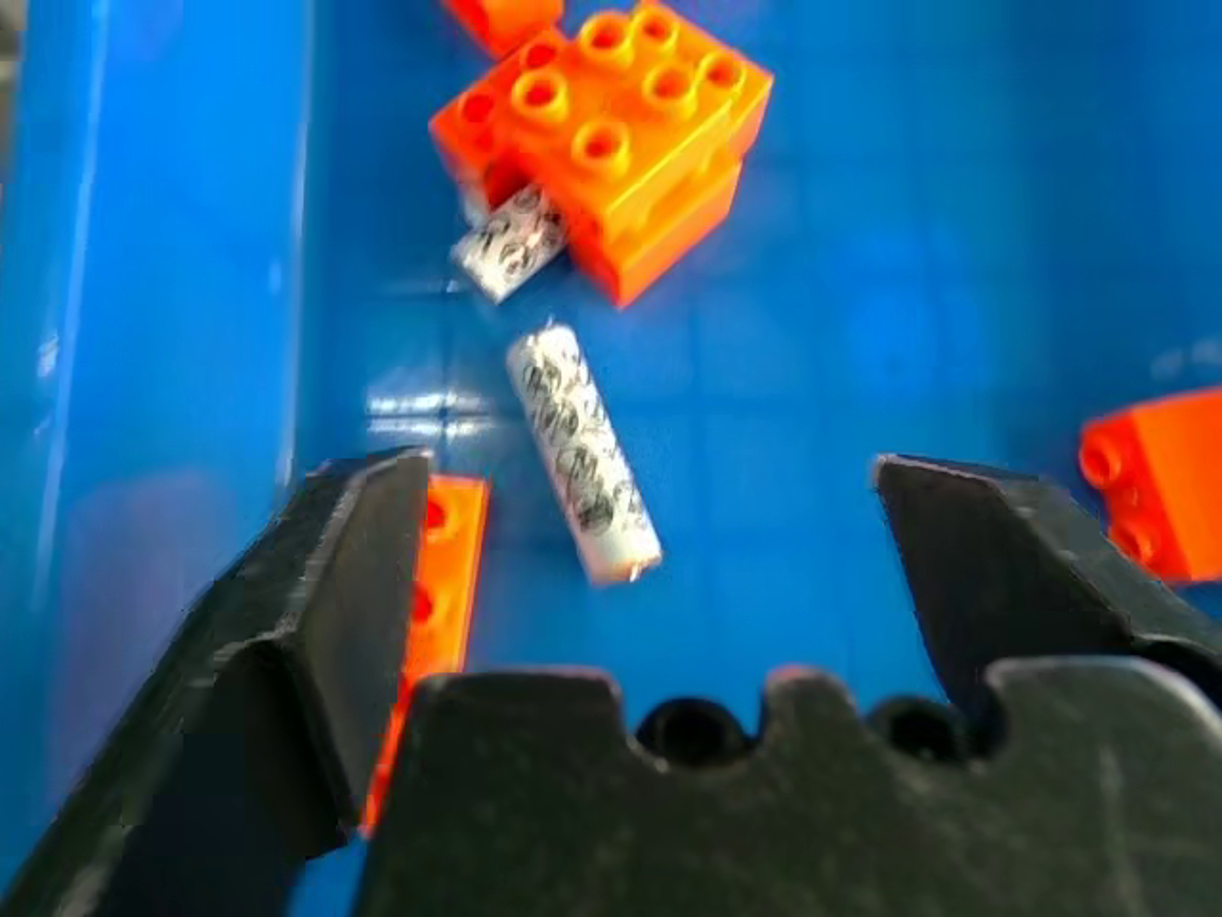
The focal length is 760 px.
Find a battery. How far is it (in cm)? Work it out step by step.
Position in the image: (581, 449)
Edges: (534, 330), (632, 581)
Apparent size = sqrt((632 - 534)**2 + (581 - 330)**2) = 269 px
Actual size ~ 5.2 cm
Depth = focal length * actual size / apparent size = 760 * 5.2 / 269 = 14.7 cm
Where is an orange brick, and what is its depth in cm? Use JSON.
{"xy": [608, 136], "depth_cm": 13.7}
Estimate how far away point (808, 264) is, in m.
0.168
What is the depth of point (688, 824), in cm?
4.6
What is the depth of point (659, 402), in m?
0.162
